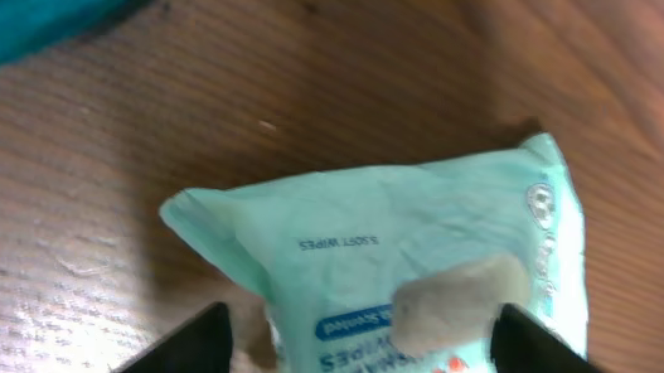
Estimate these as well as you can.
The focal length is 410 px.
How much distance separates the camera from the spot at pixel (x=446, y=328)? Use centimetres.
~10.1 centimetres

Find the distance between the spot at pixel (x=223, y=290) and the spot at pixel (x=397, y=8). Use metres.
~0.098 metres

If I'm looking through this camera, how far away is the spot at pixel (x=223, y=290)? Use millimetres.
~118 millimetres

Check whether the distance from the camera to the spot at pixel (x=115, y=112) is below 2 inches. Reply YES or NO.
NO

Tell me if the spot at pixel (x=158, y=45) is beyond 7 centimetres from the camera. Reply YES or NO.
YES

